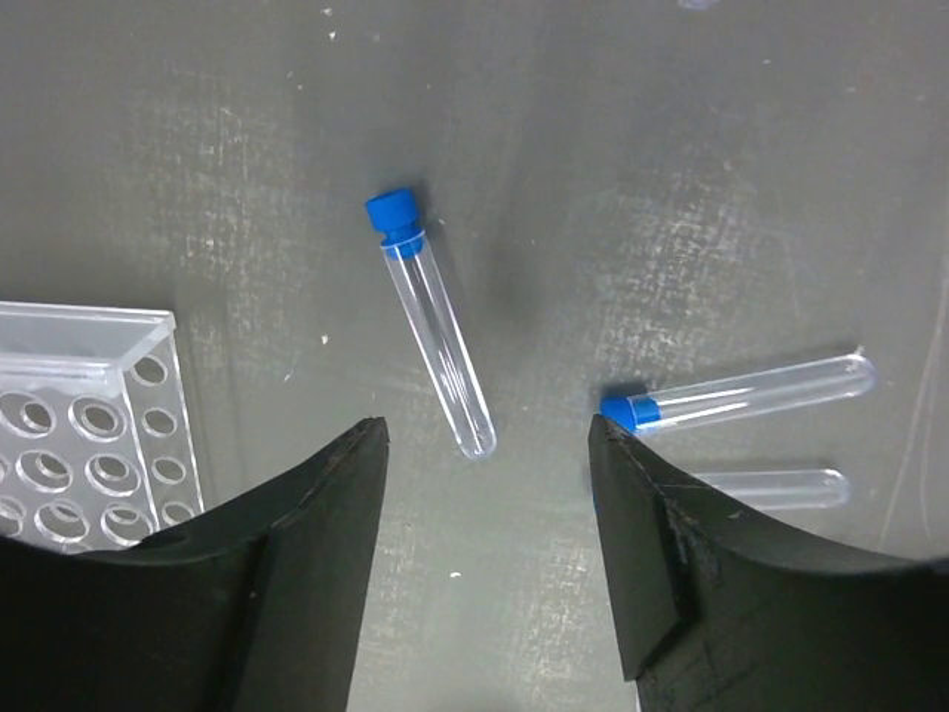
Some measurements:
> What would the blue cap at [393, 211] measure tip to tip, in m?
0.018 m
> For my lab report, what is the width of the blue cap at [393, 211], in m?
0.011 m
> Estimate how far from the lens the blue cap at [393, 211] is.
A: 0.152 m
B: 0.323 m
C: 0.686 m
A
